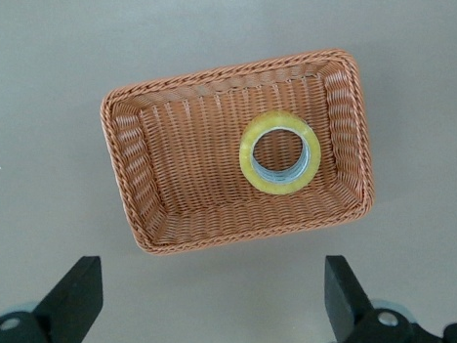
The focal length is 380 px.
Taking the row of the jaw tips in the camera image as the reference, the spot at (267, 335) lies below it.
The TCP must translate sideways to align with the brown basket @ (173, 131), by 0.085 m left.
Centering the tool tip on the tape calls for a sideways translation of 0.076 m right.
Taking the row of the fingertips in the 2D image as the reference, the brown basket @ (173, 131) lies above it.
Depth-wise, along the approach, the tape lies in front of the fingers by 0.353 m.
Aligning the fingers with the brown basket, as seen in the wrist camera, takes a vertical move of 0.014 m up.
